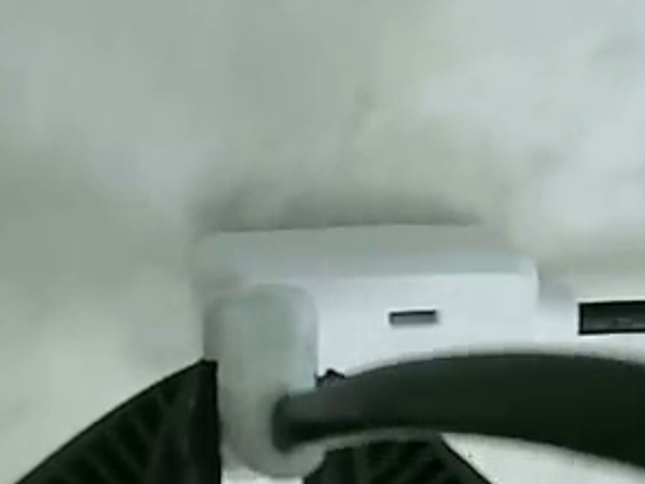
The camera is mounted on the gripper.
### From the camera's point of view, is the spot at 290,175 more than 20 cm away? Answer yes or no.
No.

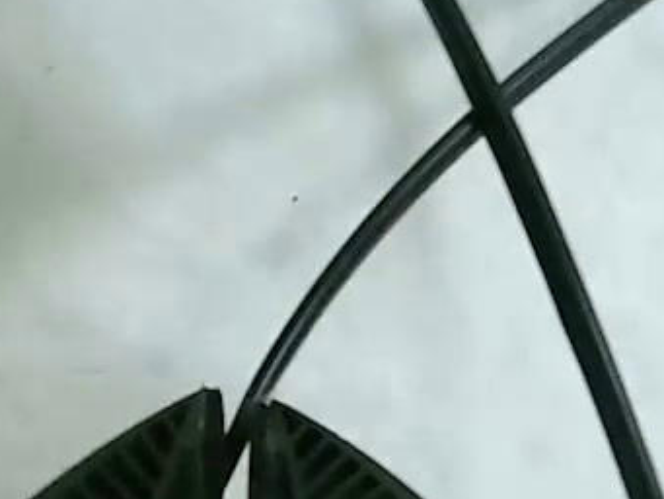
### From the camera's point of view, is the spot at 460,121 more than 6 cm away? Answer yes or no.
Yes.

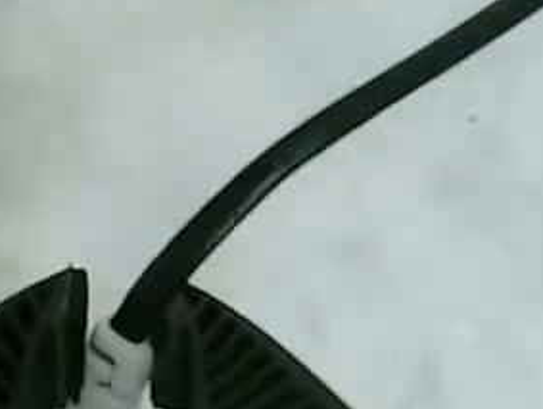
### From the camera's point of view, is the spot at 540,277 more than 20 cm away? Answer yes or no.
No.

